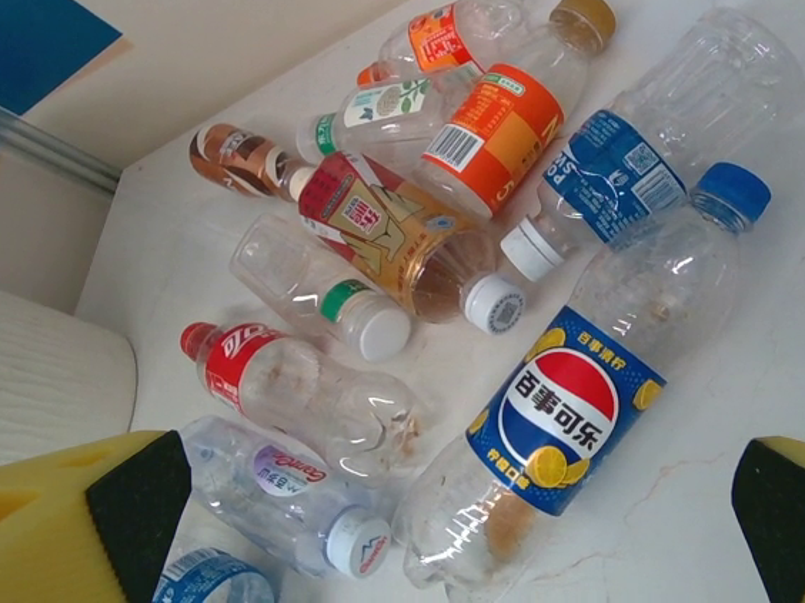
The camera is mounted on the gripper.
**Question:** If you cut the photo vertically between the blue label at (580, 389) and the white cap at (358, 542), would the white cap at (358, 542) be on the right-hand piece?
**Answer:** no

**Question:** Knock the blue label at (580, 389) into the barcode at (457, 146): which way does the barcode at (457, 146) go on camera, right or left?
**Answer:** left

